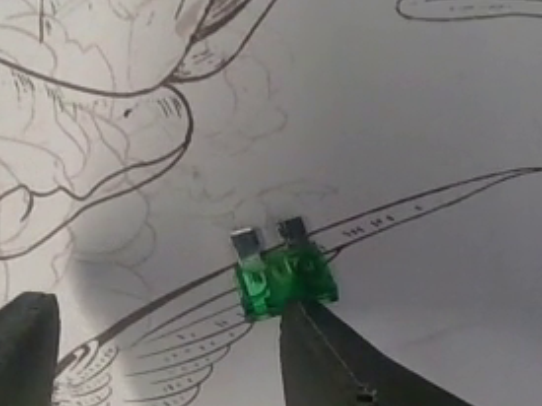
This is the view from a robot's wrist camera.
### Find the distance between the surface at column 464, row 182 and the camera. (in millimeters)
147 millimeters

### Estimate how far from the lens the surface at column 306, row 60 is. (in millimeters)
139 millimeters

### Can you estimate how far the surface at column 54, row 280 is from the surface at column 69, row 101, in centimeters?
3.9 centimeters

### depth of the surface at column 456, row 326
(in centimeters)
15.9 centimeters

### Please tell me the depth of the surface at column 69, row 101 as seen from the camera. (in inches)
5.6 inches

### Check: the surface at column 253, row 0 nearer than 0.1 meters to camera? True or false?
False

